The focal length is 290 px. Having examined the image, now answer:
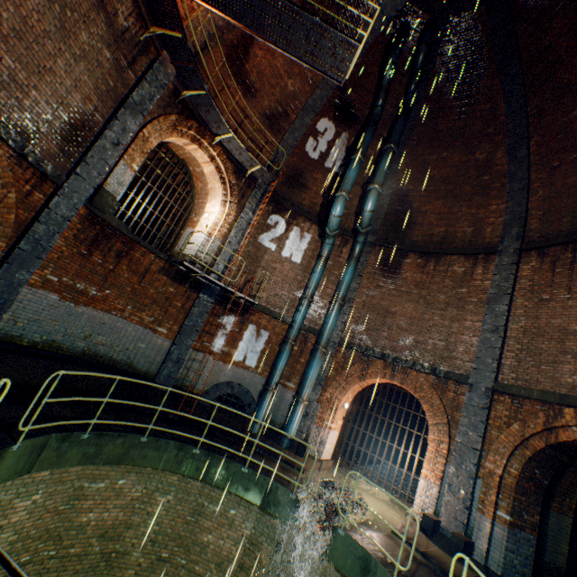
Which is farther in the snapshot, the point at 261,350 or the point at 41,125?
the point at 261,350

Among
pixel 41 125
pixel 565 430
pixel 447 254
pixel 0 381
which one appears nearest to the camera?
pixel 0 381

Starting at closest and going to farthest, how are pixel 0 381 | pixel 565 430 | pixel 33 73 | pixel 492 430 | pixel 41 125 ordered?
1. pixel 0 381
2. pixel 33 73
3. pixel 41 125
4. pixel 565 430
5. pixel 492 430

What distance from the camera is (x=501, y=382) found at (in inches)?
340

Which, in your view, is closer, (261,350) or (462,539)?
(462,539)

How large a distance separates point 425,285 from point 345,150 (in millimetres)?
7520

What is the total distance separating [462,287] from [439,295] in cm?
83

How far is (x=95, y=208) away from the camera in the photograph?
8219 mm

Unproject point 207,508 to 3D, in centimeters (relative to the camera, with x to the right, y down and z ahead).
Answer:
(-221, 602, 791)

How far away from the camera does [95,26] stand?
6707 millimetres

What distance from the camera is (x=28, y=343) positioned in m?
7.73

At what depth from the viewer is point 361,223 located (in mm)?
12008

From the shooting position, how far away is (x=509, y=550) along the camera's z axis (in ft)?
23.2

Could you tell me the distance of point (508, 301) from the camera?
9.49 meters

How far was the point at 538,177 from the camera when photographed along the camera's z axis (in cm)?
1041

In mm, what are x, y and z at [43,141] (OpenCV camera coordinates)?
(-5621, -3385, 6625)

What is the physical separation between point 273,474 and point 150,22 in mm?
13071

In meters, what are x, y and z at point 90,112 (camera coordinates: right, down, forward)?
(-5.07, -4.52, 7.40)

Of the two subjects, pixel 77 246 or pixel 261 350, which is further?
pixel 261 350

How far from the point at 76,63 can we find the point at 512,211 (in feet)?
46.0

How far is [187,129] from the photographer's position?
1019 centimetres

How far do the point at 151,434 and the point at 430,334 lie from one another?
9.79 m

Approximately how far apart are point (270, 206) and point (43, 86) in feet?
27.2
